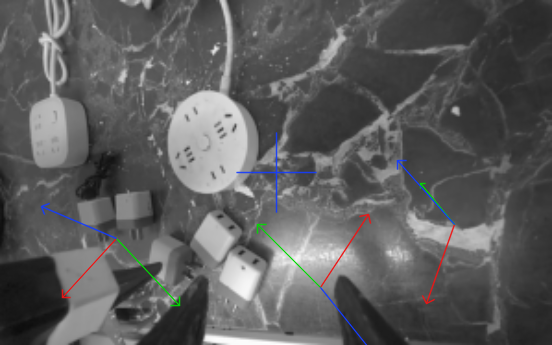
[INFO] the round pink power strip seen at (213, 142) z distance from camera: 20 centimeters
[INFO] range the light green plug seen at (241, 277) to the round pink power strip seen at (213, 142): 13 centimeters
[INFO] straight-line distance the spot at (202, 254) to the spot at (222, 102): 15 centimeters
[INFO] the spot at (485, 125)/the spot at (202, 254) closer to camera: the spot at (485, 125)
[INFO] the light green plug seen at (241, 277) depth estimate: 20 centimeters
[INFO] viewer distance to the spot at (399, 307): 17 centimeters
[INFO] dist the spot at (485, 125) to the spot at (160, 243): 33 centimeters
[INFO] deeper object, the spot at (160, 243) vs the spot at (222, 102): the spot at (160, 243)
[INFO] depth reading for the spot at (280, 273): 21 centimeters
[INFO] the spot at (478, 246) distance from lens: 15 centimeters
